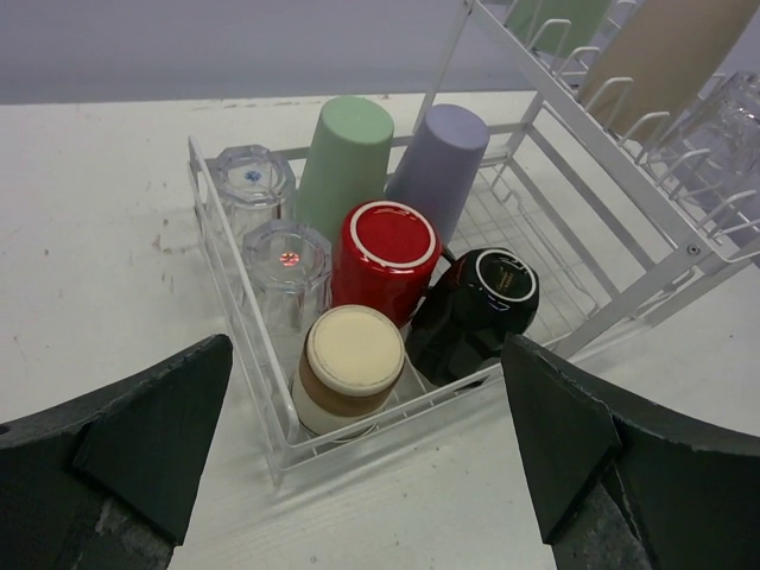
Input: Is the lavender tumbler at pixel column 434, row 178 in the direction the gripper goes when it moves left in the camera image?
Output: no
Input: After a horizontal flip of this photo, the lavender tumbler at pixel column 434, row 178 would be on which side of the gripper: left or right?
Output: left
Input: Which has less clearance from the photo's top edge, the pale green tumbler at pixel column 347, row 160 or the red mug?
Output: the pale green tumbler
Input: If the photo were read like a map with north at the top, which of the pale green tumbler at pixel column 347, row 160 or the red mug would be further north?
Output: the pale green tumbler
